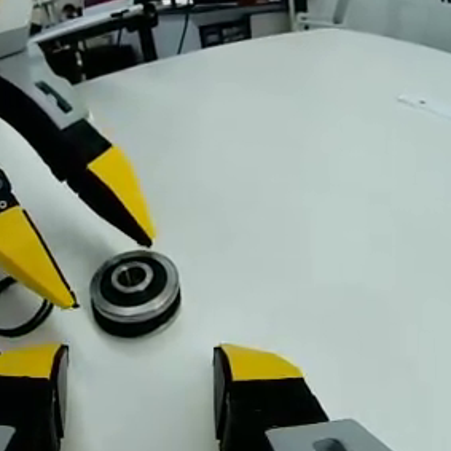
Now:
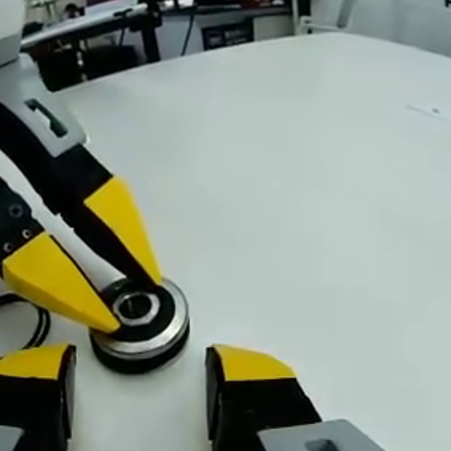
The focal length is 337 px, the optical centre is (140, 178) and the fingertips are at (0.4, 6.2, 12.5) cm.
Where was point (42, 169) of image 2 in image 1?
[49, 140]
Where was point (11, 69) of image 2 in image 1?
[20, 57]
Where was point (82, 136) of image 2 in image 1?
[85, 112]
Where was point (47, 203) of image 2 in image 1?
[53, 171]
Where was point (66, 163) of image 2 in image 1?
[71, 134]
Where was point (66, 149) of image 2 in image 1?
[71, 122]
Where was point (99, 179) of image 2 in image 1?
[101, 147]
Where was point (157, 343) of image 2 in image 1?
[150, 307]
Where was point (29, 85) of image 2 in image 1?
[37, 69]
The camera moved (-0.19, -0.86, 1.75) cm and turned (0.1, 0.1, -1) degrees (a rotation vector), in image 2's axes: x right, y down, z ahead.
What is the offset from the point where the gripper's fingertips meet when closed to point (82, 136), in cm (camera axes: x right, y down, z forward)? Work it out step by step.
Same point in image 1: (85, 112)
Lens distortion: too large to triangulate
Estimated depth ≈ 15.0 cm
Right of the camera = (x - centre x) · depth / focal length = (82 - 140) · 15.0 / 337 = -2.6 cm
Down from the camera = (y - centre y) · depth / focal length = (136 - 178) · 15.0 / 337 = -1.9 cm
Offset = (right, down, depth) - fingertips = (-2.6, -1.9, 15.0) - (0.4, 6.2, 12.5) = (-3.0, -8.1, 2.5) cm
Would closing now pinch that exact spot? no
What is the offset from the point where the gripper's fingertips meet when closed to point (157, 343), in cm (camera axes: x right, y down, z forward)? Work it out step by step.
Same point in image 1: (150, 307)
Lens distortion: too large to triangulate
Estimated depth ≈ 11.7 cm
Right of the camera ≈ 0.7 cm
Down from the camera ≈ 6.2 cm
Offset = (right, down, depth) - fingertips = (0.7, 6.2, 11.7) - (0.4, 6.2, 12.5) = (0.3, 0.0, -0.8) cm
Would closing now pinch that exact spot? yes
